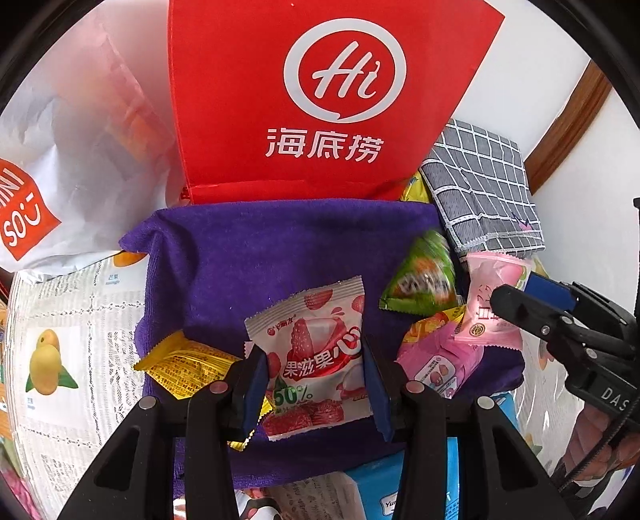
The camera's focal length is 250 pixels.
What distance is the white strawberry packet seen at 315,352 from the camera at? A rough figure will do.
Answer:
11 centimeters.
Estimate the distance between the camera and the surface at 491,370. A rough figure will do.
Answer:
That's 19 centimeters.
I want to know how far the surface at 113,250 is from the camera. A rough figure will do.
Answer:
Around 17 centimeters.
